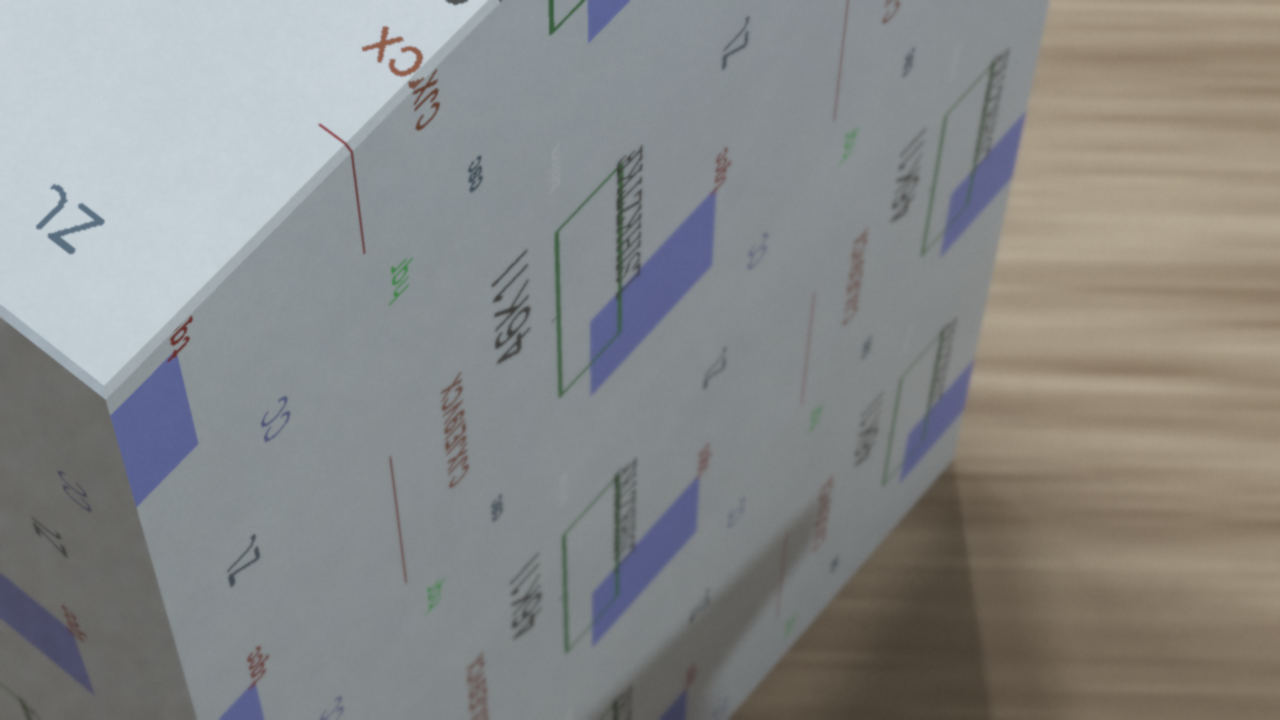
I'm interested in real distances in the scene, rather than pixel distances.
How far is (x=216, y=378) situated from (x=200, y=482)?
0.02 m

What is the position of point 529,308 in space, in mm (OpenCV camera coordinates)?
(-13, -6, 431)

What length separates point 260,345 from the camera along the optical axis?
368 mm

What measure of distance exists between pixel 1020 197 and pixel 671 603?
0.569ft

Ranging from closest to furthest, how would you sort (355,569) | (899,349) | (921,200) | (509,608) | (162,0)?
(162,0)
(355,569)
(509,608)
(921,200)
(899,349)

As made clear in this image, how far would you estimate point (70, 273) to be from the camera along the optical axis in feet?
1.15

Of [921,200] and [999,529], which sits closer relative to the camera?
[921,200]

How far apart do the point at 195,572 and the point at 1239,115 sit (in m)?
0.38

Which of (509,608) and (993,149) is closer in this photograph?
(509,608)

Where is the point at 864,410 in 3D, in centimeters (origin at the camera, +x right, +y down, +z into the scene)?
(3.8, 0.9, 60.5)

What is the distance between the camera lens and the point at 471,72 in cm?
37.0

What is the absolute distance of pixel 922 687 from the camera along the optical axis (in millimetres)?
669

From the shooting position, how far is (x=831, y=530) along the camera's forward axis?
2.100ft

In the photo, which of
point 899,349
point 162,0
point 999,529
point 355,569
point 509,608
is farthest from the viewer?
point 999,529

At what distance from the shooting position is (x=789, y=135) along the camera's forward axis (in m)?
0.47

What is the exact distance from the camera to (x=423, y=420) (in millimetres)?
424

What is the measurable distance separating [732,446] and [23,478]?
17.6 cm

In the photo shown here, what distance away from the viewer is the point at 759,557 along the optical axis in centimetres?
60.7

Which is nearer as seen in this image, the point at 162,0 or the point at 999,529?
the point at 162,0

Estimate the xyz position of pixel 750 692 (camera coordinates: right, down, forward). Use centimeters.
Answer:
(2.1, 6.2, 66.7)

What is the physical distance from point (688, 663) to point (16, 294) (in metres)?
0.28

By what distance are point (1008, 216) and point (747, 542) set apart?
0.15 metres

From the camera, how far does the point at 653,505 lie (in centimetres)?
53.1
